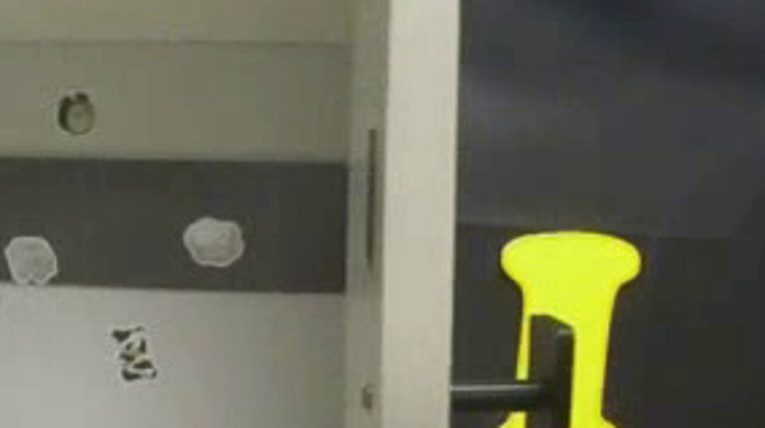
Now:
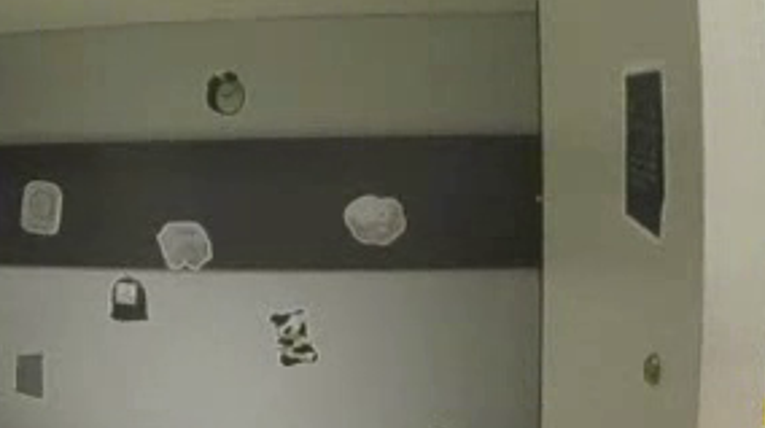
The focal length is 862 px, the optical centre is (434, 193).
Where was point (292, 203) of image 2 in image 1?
[135, 223]
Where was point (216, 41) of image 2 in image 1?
[71, 62]
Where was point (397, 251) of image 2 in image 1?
[233, 273]
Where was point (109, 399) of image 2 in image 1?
out of view
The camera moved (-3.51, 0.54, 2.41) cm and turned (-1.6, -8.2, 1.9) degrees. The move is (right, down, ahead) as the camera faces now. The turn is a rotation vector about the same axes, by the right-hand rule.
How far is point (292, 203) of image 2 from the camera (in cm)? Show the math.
Match in image 1: (135, 223)
Lens distortion: too large to triangulate
Depth ~ 72.1 cm
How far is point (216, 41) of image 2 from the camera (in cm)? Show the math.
Match in image 1: (71, 62)
Lens distortion: too large to triangulate
Depth ~ 71.6 cm
